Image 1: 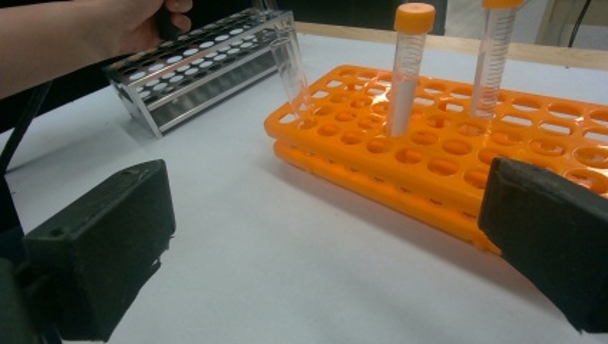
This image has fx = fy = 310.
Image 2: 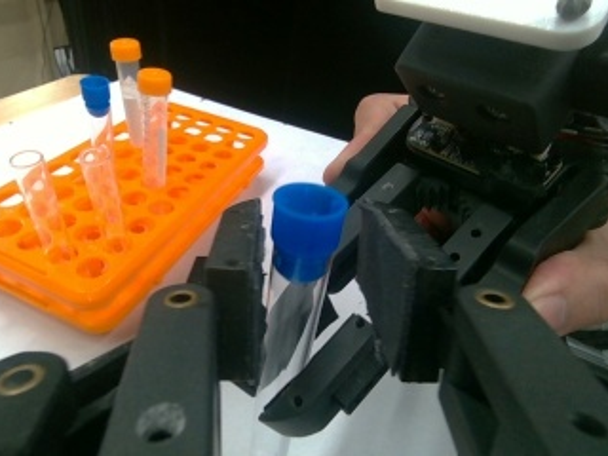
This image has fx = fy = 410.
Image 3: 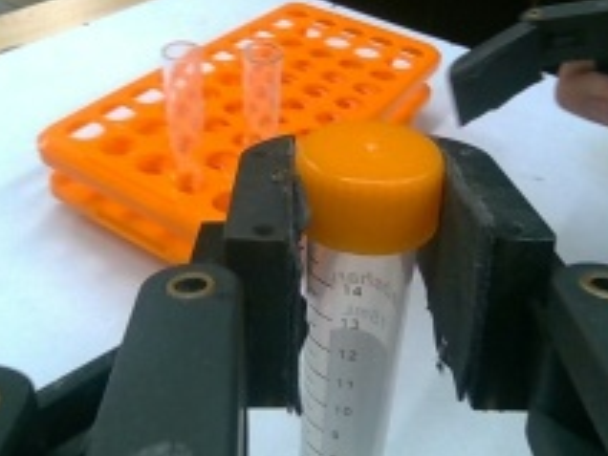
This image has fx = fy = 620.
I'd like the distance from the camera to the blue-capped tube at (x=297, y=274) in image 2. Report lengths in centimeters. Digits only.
8.9
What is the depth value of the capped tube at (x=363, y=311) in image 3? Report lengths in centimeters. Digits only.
10.1
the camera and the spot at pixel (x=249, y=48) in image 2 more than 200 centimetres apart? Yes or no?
No
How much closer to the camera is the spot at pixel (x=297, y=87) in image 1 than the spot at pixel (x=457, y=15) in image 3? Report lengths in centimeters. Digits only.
91.9
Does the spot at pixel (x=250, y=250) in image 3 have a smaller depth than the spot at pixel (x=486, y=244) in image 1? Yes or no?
Yes
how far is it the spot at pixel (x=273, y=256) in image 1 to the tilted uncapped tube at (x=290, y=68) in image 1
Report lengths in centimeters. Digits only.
13.6
